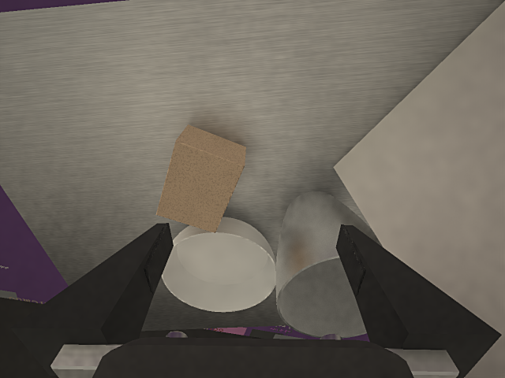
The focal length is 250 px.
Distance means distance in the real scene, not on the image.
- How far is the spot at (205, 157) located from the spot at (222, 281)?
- roughly 7.7 inches
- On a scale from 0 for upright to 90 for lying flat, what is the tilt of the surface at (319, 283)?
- roughly 9 degrees
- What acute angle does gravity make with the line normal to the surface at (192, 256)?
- roughly 0 degrees
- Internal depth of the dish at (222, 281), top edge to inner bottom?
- roughly 1.3 inches
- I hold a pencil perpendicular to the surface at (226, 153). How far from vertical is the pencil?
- roughly 90 degrees
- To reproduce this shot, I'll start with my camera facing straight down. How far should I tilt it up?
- roughly 31 degrees
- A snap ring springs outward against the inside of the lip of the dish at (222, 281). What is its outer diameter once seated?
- roughly 4.8 inches
